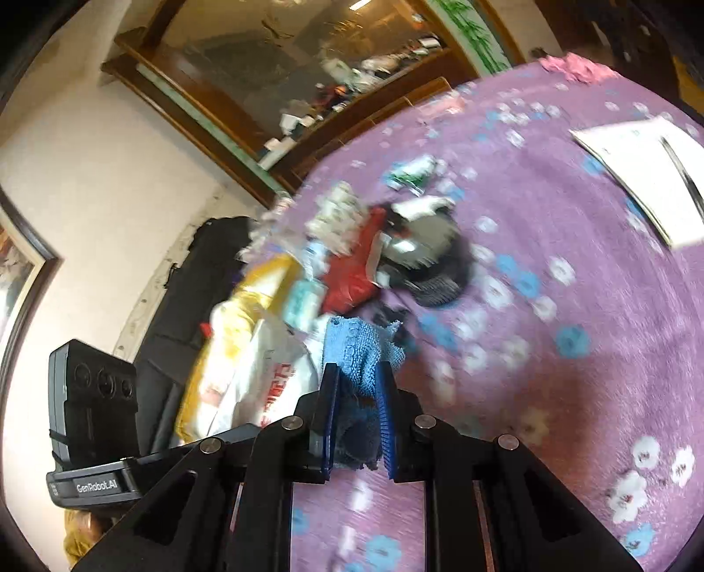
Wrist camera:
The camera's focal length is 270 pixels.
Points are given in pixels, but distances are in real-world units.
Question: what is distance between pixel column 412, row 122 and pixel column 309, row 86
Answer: 99.2 cm

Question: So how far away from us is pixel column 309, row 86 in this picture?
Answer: 107.1 cm

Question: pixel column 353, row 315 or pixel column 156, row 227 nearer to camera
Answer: pixel column 353, row 315

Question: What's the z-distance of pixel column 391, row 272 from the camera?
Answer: 22.1 cm

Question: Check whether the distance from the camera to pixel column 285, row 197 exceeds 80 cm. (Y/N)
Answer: Y

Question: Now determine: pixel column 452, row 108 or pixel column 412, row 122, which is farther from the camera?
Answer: pixel column 412, row 122

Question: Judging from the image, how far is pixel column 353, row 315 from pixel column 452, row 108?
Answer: 45.4 cm

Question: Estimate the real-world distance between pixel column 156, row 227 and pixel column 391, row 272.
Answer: 163.6 cm

